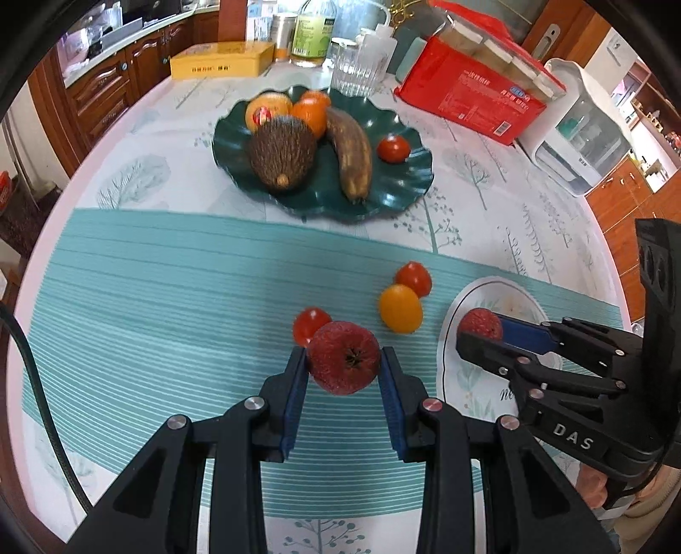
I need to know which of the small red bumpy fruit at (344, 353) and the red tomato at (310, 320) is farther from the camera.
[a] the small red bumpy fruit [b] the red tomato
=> b
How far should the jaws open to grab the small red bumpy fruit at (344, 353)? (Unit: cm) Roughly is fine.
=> 3 cm
